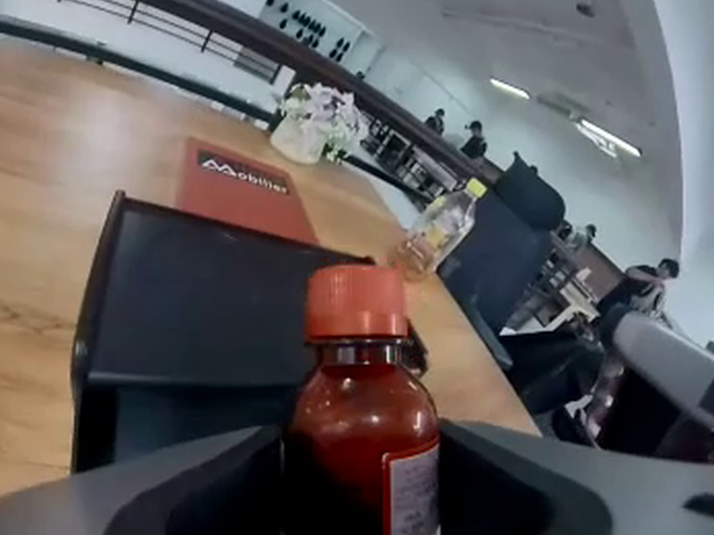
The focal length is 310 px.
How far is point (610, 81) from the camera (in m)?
3.339
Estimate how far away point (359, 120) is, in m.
0.662
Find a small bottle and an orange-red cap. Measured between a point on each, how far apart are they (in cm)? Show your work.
Small bottle: at (361, 435), depth ≈ 7.0 cm
Orange-red cap: at (352, 299), depth ≈ 7.7 cm
Gap across the image ≈ 3.3 cm
Depth gap = 7.7 - 7.0 = 0.7 cm
Distance = √(gap across the image² + depth gap²) = √(3.3² + 0.7²) = 3.4 cm
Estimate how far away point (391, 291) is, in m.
0.080
